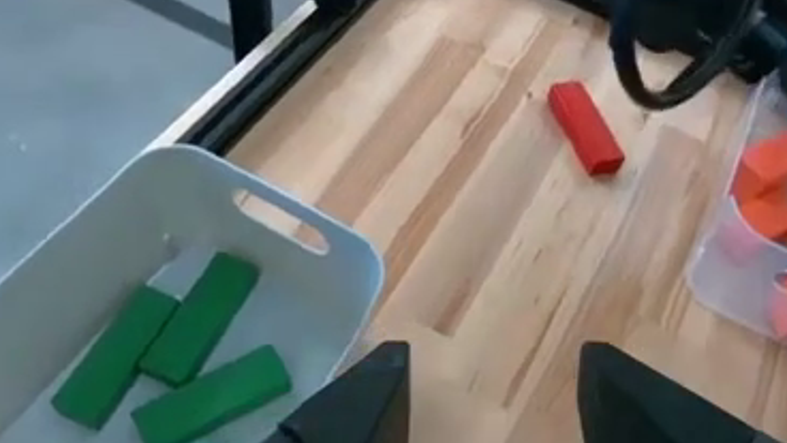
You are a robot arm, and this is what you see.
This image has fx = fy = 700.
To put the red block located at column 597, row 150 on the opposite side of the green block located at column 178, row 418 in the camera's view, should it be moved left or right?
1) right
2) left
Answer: 2
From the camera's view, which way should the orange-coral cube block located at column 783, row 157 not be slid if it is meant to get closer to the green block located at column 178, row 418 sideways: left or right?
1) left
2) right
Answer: 2
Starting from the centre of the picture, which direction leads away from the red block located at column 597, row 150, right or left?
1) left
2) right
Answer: 1
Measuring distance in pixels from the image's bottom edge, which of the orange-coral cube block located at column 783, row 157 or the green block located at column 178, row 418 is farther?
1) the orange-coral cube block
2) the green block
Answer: 1
